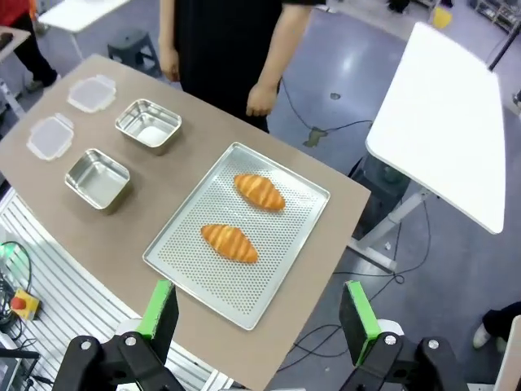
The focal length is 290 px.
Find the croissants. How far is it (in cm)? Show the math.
Location: (230, 242)
Opposite edges: (202, 236), (254, 248)
Apparent size = √((254 - 202)² + (248 - 236)²) = 53 px
True size ≈ 12.4 cm
Depth = focal length × true size / apparent size = 290 × 12.4 / 53 = 67.8 cm
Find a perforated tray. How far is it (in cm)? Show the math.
Location: (203, 252)
Opposite edges: (187, 198), (292, 264)
Apparent size = √((292 - 187)² + (264 - 198)²) = 124 px
True size ≈ 30.9 cm
Depth = focal length × true size / apparent size = 290 × 30.9 / 124 = 72.3 cm
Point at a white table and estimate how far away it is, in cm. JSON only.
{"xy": [440, 122], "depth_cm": 96.0}
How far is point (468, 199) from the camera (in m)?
0.819
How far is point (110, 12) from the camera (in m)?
1.195
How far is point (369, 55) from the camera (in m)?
2.493
